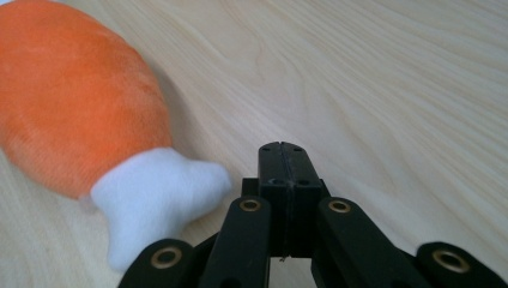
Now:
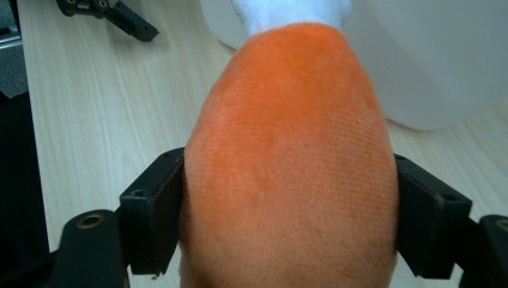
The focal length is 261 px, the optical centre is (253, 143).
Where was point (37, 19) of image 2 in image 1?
out of view
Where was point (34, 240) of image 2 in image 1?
out of view
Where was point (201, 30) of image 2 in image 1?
out of view
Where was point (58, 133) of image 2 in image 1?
out of view
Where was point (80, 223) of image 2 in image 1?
on the gripper
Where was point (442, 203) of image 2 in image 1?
on the gripper
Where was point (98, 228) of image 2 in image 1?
on the gripper
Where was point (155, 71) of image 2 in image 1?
out of view
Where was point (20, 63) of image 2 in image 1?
out of view
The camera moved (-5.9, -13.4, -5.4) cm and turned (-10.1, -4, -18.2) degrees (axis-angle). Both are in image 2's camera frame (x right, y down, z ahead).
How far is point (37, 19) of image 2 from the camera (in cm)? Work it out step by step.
Same point in image 1: out of view, so can't triangulate
Depth by eye ≈ 26.2 cm
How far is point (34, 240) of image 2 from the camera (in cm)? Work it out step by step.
Same point in image 1: out of view, so can't triangulate
Depth by eye ≈ 26.4 cm
